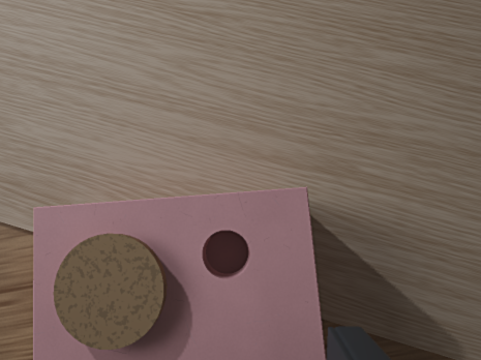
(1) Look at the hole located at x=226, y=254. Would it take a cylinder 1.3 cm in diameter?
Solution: yes
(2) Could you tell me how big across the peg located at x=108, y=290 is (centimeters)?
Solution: 4.9 cm
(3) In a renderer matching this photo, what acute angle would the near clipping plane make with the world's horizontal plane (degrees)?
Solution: 7°
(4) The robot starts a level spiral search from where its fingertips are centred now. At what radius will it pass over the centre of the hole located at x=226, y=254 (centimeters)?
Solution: 2.7 cm
